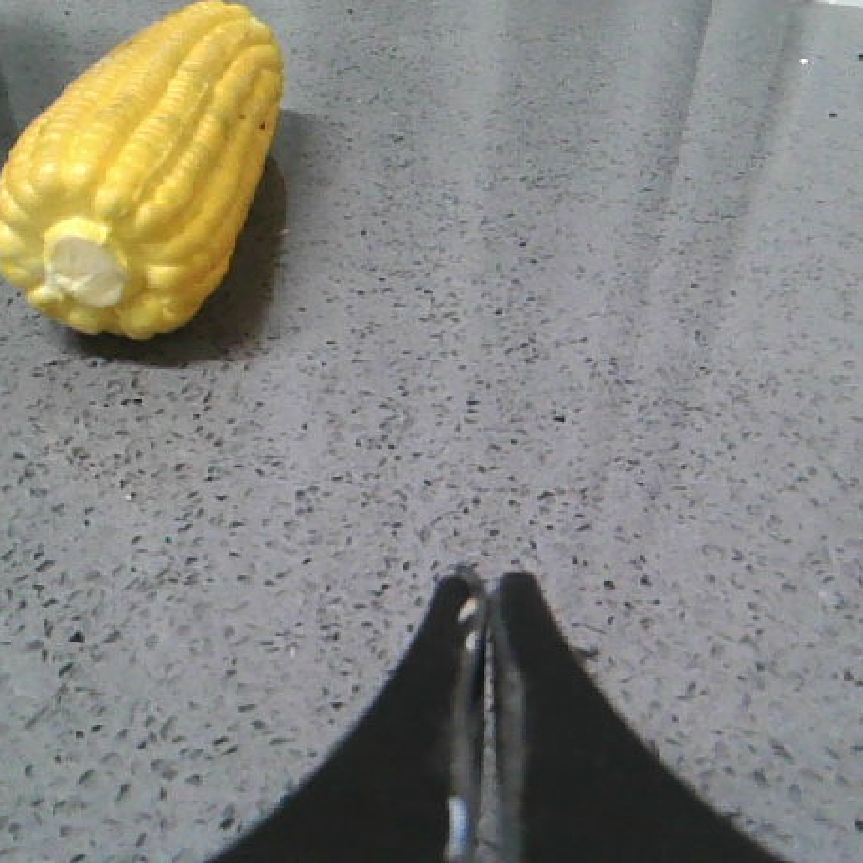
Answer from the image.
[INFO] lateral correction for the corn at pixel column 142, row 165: Left: 7.2 cm
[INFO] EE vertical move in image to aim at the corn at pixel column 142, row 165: Up
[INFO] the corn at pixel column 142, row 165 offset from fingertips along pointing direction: 10.2 cm
